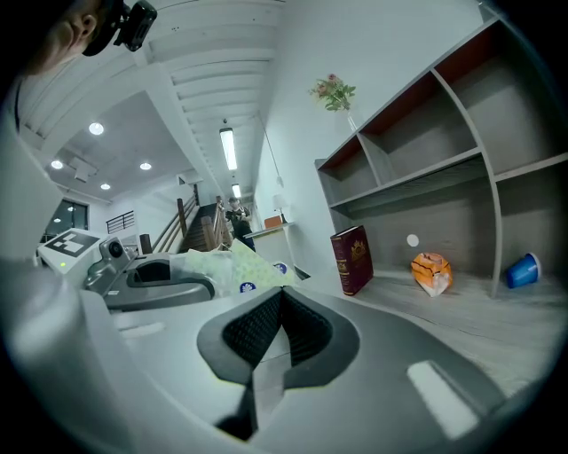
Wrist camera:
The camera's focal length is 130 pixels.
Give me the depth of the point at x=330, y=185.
69.1 centimetres

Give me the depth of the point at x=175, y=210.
359.3 centimetres

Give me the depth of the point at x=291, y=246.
200.4 centimetres

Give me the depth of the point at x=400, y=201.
41.9 centimetres

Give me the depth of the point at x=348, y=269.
42.3 centimetres

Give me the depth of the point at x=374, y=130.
37.9 centimetres

